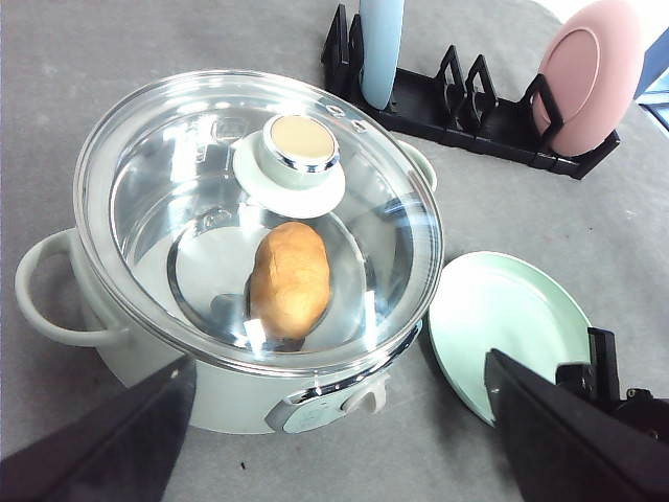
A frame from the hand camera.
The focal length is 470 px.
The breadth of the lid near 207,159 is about 9.4 in.
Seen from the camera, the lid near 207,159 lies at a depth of 15.2 in.
